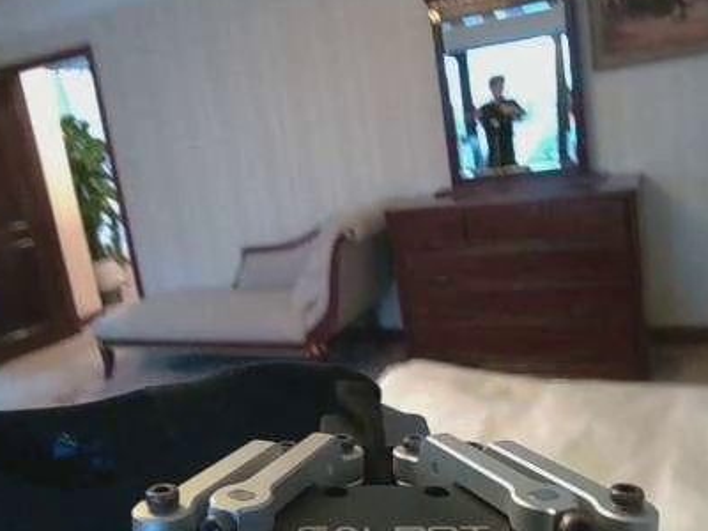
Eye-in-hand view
> I want to know how far the point at 606,261 is from the camera.
3.07 m
> Estimate the camera's range to the point at 652,227.
3.42 m
> Which has the lower depth value, the point at 459,262 or the point at 179,6?
the point at 459,262
